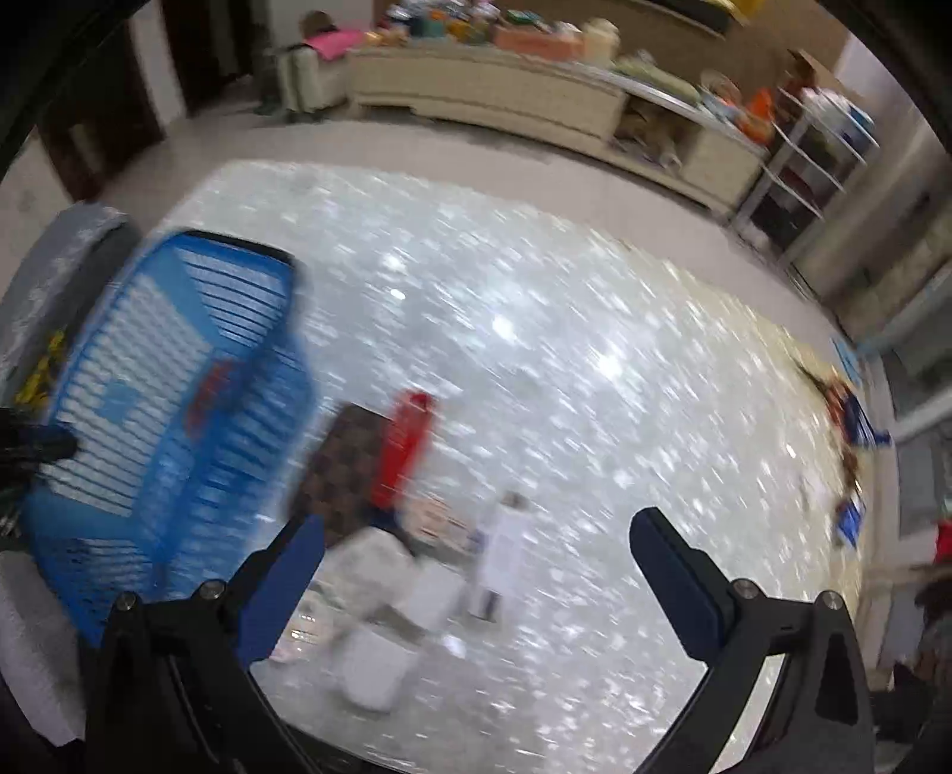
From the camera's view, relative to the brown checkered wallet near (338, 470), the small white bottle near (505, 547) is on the right.
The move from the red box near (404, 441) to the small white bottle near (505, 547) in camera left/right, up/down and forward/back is 7 cm to the right, 7 cm down and 1 cm back.
